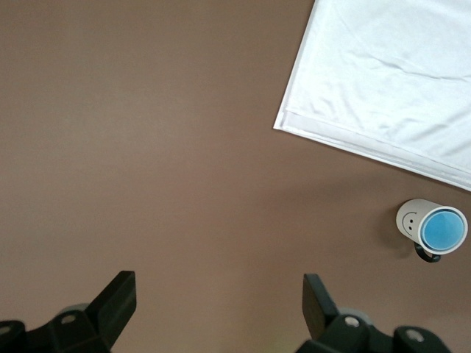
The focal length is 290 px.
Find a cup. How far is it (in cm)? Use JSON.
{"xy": [437, 227], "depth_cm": 54.1}
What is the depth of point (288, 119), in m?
0.57
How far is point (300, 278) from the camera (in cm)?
63.5
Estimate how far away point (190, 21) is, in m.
0.55
